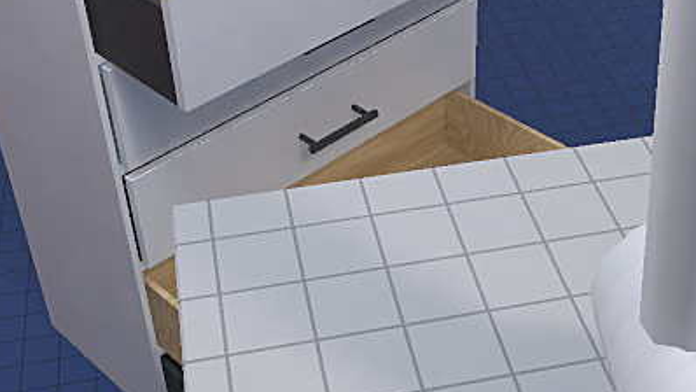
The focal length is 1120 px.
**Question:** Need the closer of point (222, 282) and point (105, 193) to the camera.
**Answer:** Point (222, 282)

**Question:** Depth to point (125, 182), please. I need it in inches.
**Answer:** 48.4 inches

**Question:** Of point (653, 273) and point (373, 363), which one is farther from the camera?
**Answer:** Point (373, 363)

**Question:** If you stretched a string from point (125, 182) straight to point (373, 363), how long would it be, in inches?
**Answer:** 26.7 inches

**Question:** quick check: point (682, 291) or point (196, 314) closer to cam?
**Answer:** Point (682, 291)

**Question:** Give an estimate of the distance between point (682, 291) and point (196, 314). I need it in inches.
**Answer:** 12.7 inches

